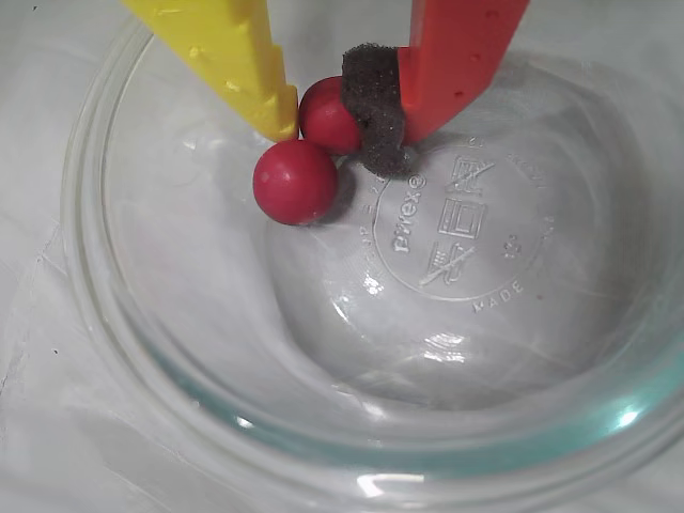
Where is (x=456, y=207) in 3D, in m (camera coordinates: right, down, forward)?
(0.044, -0.017, 0.094)

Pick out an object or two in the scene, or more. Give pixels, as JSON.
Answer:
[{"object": "clear glass dish", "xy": [108, 322]}, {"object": "dark red medicine ball", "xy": [323, 110]}]

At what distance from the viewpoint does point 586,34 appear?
0.092 m

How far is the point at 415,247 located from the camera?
0.095 metres

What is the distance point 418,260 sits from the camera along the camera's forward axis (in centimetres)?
9.5

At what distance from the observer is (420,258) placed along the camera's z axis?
9.5 cm

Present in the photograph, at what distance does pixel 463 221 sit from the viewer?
0.094 metres

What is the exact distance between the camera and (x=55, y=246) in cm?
11.0

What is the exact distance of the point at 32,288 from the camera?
108 mm

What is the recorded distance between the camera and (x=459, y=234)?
0.307 ft
